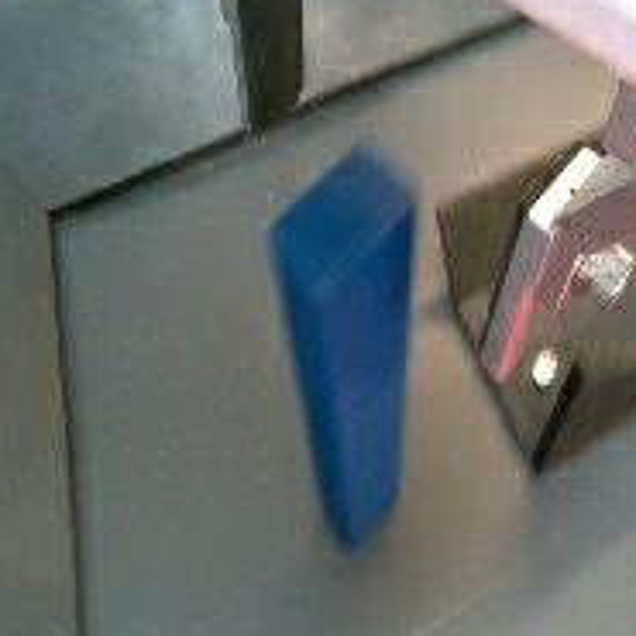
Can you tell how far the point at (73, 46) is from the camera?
33 cm
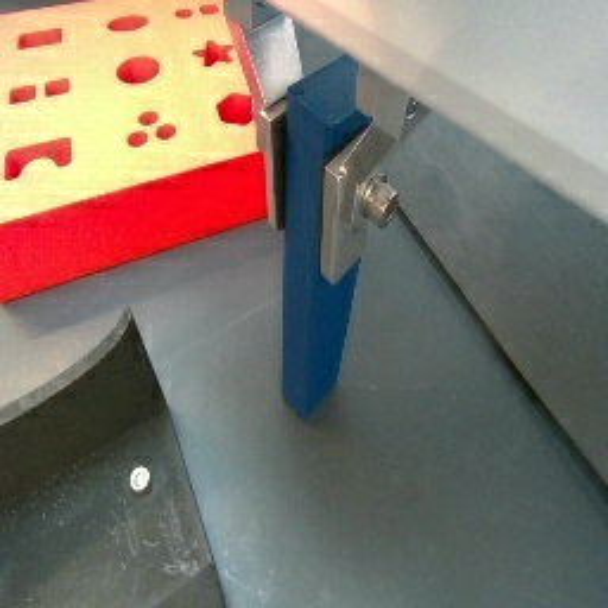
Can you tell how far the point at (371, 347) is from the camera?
25 cm
